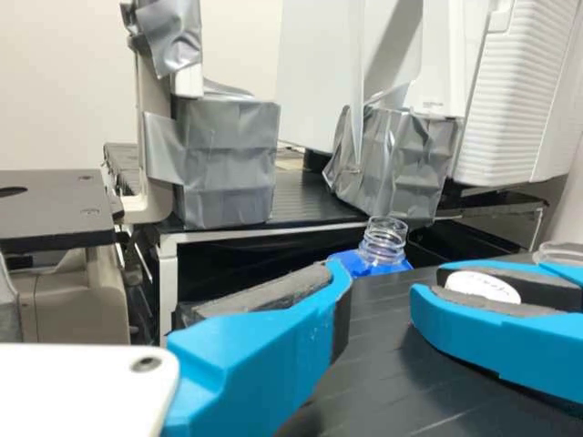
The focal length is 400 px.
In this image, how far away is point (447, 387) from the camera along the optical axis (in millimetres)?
189

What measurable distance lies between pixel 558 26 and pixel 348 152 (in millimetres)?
266

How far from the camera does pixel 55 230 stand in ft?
0.858

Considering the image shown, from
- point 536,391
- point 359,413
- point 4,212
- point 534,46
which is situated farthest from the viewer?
point 534,46

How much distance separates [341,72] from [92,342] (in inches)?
17.66

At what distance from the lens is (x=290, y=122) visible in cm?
67.3

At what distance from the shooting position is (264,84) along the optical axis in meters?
1.017

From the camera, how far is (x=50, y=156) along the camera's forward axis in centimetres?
87.5

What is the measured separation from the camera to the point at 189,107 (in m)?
0.315

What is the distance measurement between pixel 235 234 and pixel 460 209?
0.315 metres

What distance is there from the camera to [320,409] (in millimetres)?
168

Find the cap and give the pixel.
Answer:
(483, 285)

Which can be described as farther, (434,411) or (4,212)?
(4,212)

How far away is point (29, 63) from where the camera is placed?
0.811m

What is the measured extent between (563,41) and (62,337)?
1.936 ft

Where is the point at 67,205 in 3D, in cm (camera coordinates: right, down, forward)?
(-17.3, -1.1, 31.0)

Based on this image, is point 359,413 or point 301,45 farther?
point 301,45

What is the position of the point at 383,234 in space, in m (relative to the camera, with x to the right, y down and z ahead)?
(0.075, 0.013, 0.326)
